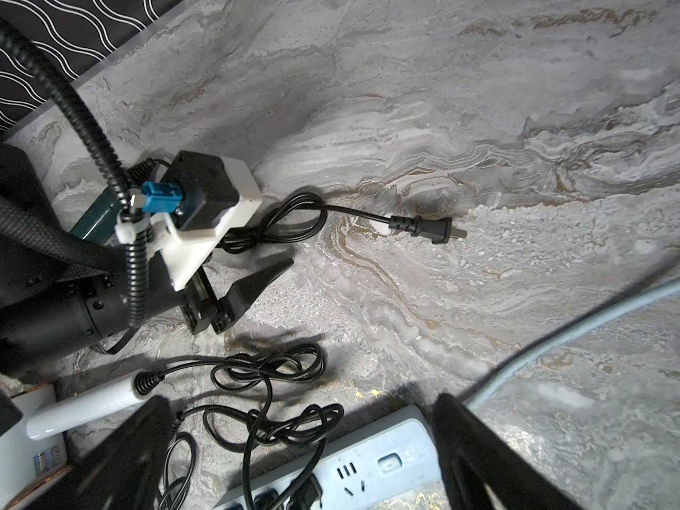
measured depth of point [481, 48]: 25.8 cm
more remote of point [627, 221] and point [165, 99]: point [165, 99]
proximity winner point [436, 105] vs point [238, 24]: point [436, 105]
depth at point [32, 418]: 30.4 cm
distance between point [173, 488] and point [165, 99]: 41.8 cm
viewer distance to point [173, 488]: 29.0 cm
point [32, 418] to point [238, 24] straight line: 50.2 cm
